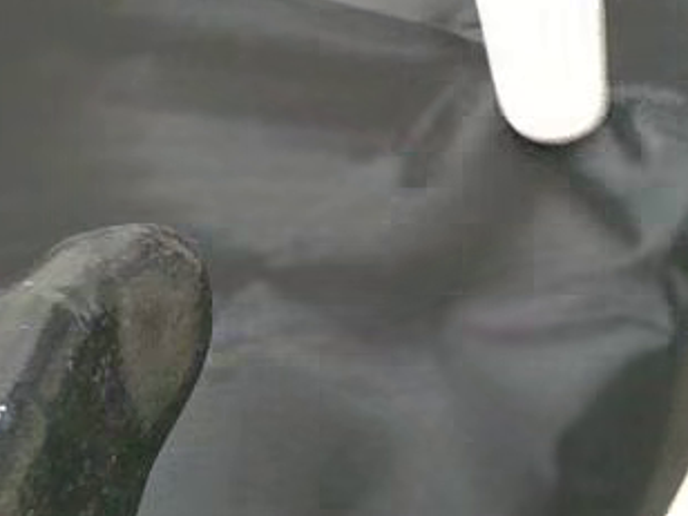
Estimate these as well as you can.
The photo places the spot at pixel x=572, y=398 at a depth of 0.18 m.
The photo places the spot at pixel x=519, y=273 at a depth of 0.19 m.
The photo places the spot at pixel x=351, y=161 at a depth of 0.22 m.
The photo places the spot at pixel x=74, y=425 at a depth of 0.07 m.
